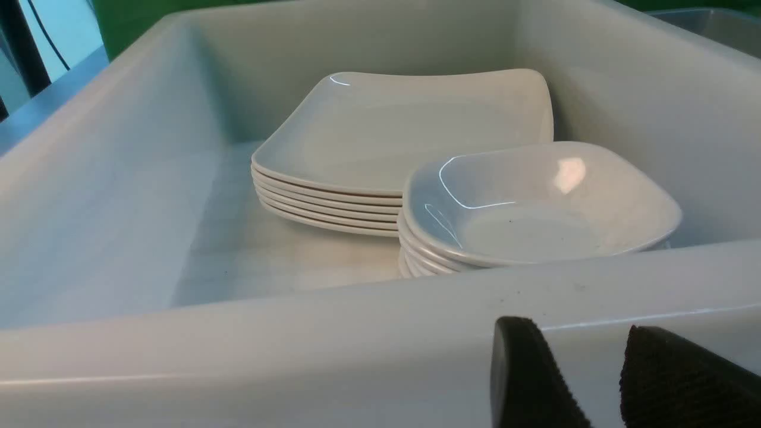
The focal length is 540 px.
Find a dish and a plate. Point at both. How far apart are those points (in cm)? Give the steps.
Dish: at (540, 203), depth ≈ 28.7 cm
Plate: at (373, 123), depth ≈ 48.7 cm
Gap in the image plane ≈ 12.1 cm
Depth gap = 48.7 - 28.7 = 20.0 cm
Straight-line distance = √(gap in the image plane² + depth gap²) = √(12.1² + 20.0²) = 23.4 cm
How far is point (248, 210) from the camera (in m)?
0.47
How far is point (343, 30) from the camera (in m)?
0.55
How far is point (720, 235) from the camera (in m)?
0.30
